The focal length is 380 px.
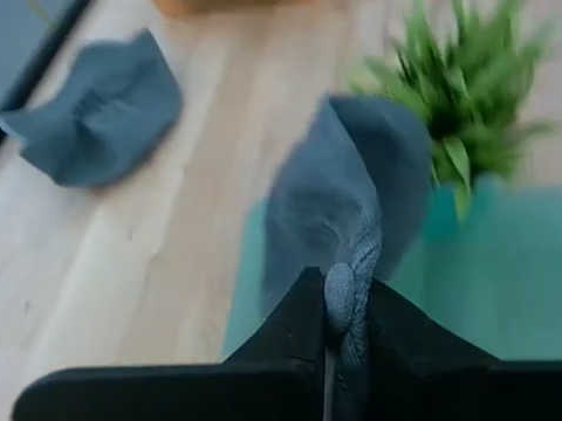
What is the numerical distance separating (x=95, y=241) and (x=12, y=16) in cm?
334.4

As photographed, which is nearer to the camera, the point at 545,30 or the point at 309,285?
the point at 309,285

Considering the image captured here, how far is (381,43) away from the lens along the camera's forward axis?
0.400m

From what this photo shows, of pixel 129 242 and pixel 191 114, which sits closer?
pixel 129 242

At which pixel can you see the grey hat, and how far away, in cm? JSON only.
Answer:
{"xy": [345, 306], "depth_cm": 8.3}

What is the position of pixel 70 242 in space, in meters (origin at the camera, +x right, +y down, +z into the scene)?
(-0.219, 0.034, 0.401)

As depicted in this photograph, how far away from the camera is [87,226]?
40.6 cm

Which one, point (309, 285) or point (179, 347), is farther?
point (179, 347)

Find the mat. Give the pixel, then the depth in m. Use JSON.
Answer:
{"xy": [526, 275], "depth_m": 0.256}

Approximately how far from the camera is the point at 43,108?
50.9 centimetres

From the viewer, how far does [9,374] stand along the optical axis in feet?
1.142

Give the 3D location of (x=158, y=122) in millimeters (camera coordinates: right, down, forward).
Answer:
(-135, -98, 425)

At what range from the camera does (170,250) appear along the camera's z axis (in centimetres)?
35.9

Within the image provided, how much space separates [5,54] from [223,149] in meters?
2.999

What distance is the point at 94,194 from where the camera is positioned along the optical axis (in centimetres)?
42.4

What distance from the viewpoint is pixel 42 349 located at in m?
0.350

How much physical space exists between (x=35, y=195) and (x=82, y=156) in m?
0.097

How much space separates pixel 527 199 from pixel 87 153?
41.9 cm

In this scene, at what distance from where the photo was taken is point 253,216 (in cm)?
34.8
